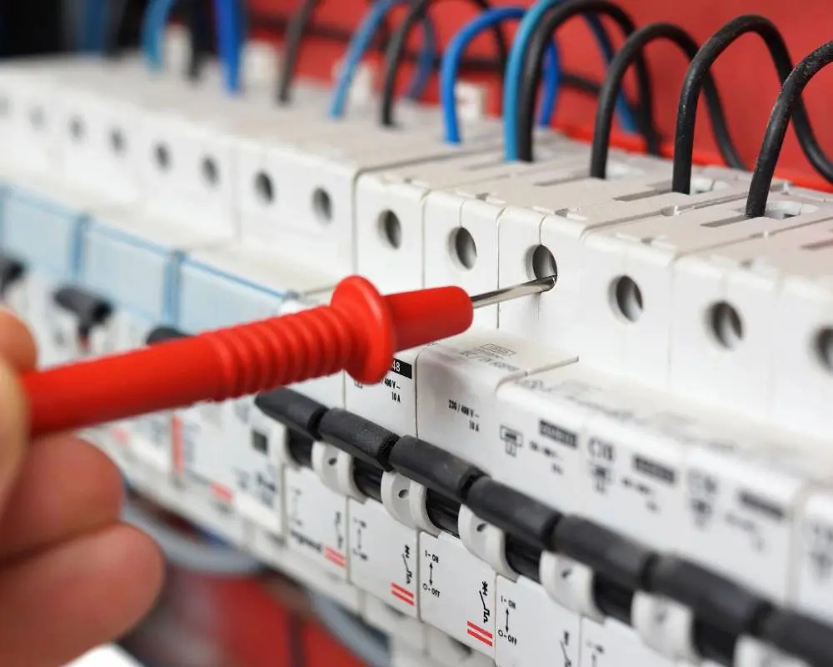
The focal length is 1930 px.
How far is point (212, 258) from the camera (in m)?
0.472
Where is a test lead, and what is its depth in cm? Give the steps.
Pixel: (255, 355)
Endpoints: (30, 409), (555, 280)
Span in pixels = √((555 - 30)² + (409 - 280)²) = 541 px
Physical span ≈ 10.1 cm
Distance = focal length × physical span / span in pixels = 1930 × 10.1 / 541 = 36.0 cm
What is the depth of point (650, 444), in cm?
36.1
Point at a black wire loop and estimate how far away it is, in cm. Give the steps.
Pixel: (616, 84)
Endpoints: (598, 104), (716, 86)
Span in pixels = √((716 - 598)² + (104 - 86)²) = 119 px
Physical span ≈ 2.7 cm
Distance = focal length × physical span / span in pixels = 1930 × 2.7 / 119 = 43.8 cm
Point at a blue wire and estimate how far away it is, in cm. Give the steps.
Pixel: (458, 53)
Endpoints: (440, 78), (556, 53)
Span in pixels = √((556 - 440)² + (78 - 53)²) = 119 px
Physical span ≈ 2.9 cm
Distance = focal length × physical span / span in pixels = 1930 × 2.9 / 119 = 47.0 cm
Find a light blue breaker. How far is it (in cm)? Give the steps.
Pixel: (134, 315)
Endpoints: (134, 208), (147, 493)
Span in pixels = √((147 - 134)² + (493 - 208)²) = 285 px
Physical span ≈ 7.5 cm
Distance = focal length × physical span / span in pixels = 1930 × 7.5 / 285 = 50.8 cm
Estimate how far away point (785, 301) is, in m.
0.361
